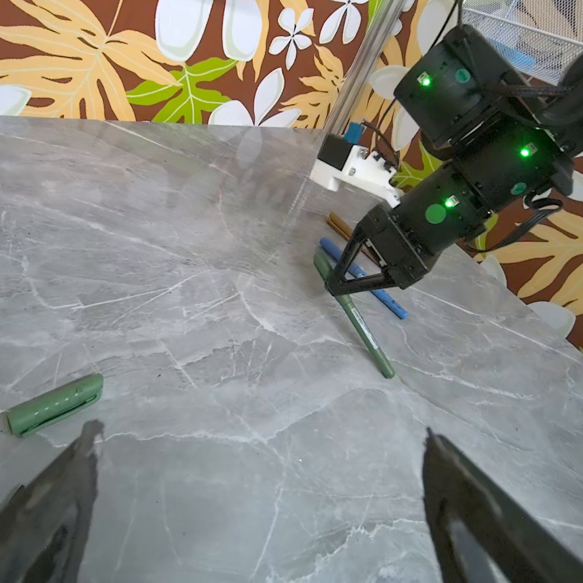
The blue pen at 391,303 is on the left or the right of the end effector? Right
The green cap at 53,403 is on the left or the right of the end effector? Left
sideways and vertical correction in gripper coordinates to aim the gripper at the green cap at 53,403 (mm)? 131mm left; 103mm down
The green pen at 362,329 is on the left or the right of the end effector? Right
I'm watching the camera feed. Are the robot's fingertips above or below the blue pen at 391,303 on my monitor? Below
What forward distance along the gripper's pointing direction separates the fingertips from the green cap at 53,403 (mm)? 112mm
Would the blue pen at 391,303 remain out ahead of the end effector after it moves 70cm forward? Nope
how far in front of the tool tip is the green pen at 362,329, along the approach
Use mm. 243mm
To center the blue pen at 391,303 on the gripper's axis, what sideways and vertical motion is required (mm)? 166mm right; 170mm down
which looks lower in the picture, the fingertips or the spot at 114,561 The spot at 114,561
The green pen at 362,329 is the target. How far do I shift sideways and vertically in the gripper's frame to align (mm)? 110mm right; 151mm down
